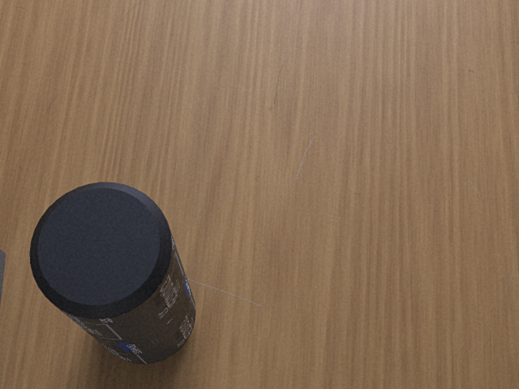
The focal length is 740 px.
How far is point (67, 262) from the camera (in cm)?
27.1
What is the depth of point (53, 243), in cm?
27.4
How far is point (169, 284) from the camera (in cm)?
28.7
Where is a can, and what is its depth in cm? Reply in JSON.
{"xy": [114, 271], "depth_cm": 27.0}
